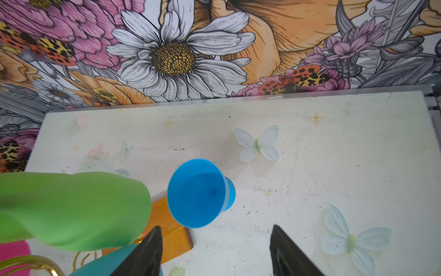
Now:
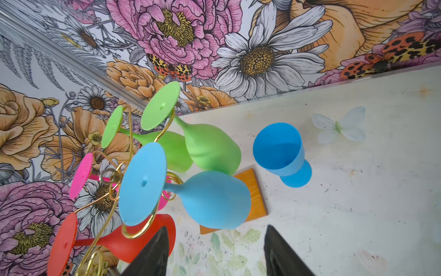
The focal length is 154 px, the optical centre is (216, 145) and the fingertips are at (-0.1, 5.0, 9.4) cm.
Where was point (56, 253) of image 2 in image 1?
out of view
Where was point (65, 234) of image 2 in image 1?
out of view
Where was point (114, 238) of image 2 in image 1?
out of view
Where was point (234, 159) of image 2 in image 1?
[140, 216]
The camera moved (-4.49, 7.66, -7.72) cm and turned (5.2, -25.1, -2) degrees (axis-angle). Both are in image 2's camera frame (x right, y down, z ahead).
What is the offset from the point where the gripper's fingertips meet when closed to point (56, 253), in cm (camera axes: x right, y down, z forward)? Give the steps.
Same point in image 1: out of view, so can't triangulate
Estimated depth ≈ 21.5 cm
Right of the camera ≈ -22.4 cm
Down from the camera ≈ 14.0 cm
Offset = (right, down, depth) - fingertips = (-22.4, 14.0, 21.5) - (-0.1, 5.0, 9.4) = (-22.3, 9.0, 12.1) cm
Would closing now pinch that exact spot? no
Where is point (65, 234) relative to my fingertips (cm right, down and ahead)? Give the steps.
Same point in image 1: out of view, so can't triangulate
Estimated depth ≈ 22.0 cm
Right of the camera ≈ -21.5 cm
Down from the camera ≈ 11.8 cm
Offset = (right, down, depth) - fingertips = (-21.5, 11.8, 22.0) - (-0.1, 5.0, 9.4) = (-21.4, 6.8, 12.6) cm
Would closing now pinch that exact spot? no
